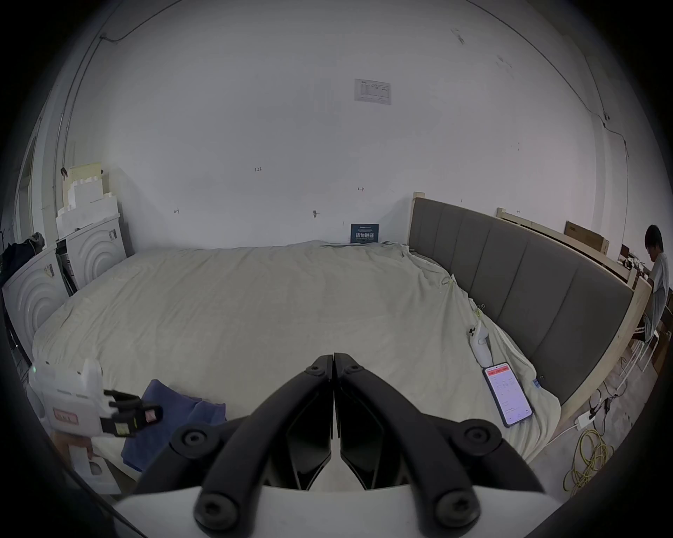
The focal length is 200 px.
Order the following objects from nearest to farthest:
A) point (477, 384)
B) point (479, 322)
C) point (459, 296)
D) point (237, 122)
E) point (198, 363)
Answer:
point (477, 384)
point (198, 363)
point (479, 322)
point (459, 296)
point (237, 122)

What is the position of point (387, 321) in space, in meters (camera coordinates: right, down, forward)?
(0.138, 0.143, 0.526)

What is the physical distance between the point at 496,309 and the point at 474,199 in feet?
3.636

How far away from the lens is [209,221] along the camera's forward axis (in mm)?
1105

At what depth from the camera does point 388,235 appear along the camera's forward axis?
4.110 feet

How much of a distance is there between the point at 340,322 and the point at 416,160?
109.4 centimetres

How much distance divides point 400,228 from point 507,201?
1052 mm

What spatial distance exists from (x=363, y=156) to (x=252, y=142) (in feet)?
2.178

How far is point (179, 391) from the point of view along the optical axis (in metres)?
0.283

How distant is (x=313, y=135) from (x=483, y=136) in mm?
1226

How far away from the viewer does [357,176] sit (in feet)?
3.569

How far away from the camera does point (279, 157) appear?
3.293 ft

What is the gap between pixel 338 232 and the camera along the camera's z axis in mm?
1219

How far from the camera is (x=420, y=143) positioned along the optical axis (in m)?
1.014

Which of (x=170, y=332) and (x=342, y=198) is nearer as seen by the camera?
(x=170, y=332)

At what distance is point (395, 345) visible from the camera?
448 mm

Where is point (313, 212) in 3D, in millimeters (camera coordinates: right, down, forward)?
(-143, -340, 1156)

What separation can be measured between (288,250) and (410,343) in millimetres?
789

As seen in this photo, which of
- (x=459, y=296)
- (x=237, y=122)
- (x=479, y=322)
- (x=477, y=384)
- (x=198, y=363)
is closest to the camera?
(x=477, y=384)

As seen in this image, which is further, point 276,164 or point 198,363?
point 276,164

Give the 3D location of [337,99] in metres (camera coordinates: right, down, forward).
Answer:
(0.004, -0.986, 0.878)

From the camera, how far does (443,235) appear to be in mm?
774
